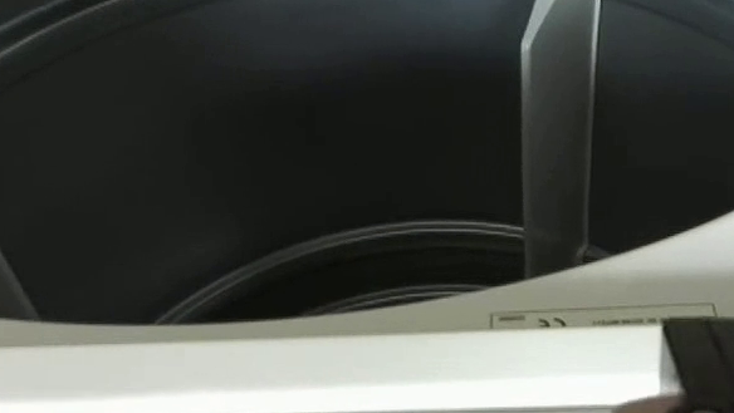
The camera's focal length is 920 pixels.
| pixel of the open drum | <326, 113> |
